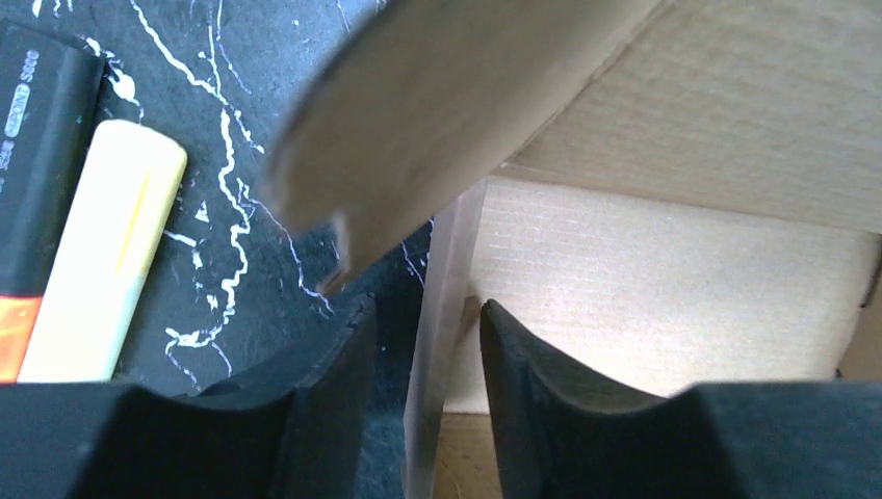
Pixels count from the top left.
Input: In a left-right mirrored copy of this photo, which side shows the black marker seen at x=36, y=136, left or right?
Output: Right
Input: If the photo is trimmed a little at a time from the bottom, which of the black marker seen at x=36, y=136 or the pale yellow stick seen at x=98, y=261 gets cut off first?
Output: The pale yellow stick
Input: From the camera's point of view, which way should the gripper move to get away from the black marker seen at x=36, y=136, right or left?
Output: Right
